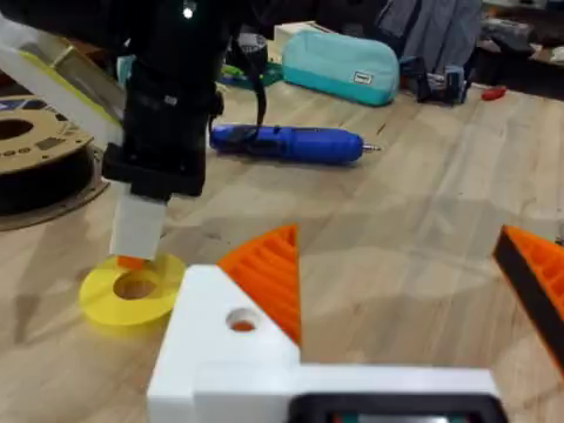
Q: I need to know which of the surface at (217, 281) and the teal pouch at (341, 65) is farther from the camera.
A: That's the teal pouch at (341, 65).
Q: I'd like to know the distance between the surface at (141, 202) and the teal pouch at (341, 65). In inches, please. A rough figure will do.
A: The distance is about 22 in.
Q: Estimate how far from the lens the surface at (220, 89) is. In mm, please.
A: I'd say 794 mm.
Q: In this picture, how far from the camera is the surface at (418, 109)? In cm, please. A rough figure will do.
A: Approximately 75 cm.
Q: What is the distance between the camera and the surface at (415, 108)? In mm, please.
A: The surface at (415, 108) sits about 759 mm away.
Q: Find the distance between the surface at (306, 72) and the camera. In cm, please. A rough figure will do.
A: The surface at (306, 72) sits about 80 cm away.
